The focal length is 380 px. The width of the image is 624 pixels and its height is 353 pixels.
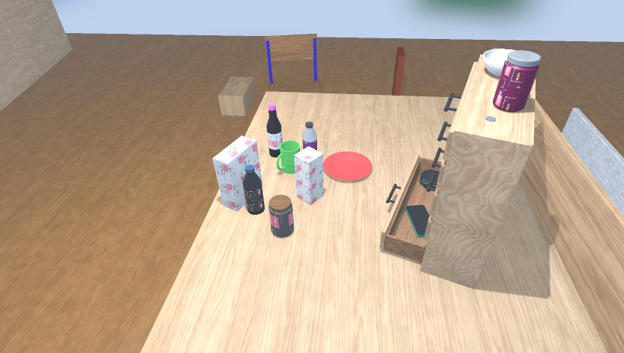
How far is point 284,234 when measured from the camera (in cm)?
122.4

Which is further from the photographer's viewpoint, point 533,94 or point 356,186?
point 356,186

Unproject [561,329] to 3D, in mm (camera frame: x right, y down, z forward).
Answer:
(639, 392, 970)

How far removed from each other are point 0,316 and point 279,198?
75.88 inches

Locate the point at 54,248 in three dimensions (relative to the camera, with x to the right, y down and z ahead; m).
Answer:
(-1.648, 0.465, 2.424)

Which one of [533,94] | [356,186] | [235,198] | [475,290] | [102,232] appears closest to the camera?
[533,94]

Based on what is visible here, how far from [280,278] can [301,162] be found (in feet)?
1.261

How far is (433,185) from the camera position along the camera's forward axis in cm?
136.7

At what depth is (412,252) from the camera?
44.27 inches

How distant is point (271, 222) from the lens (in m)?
1.210

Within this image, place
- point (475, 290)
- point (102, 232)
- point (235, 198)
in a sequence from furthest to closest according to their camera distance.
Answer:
point (102, 232) → point (235, 198) → point (475, 290)

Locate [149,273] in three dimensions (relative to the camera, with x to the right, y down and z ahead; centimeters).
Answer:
(-96.6, 58.0, 225.1)

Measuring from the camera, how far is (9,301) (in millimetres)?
2125

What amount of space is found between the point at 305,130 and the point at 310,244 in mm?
486

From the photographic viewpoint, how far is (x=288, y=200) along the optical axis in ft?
3.903

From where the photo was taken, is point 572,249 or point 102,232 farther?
point 102,232

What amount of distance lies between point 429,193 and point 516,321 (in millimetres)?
509

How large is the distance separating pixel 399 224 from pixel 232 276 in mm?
560

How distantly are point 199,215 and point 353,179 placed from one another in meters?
1.535

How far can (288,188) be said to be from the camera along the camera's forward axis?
1436mm

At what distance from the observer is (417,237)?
120.6 cm

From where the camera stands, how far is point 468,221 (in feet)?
3.099

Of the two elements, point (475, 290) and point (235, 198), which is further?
point (235, 198)
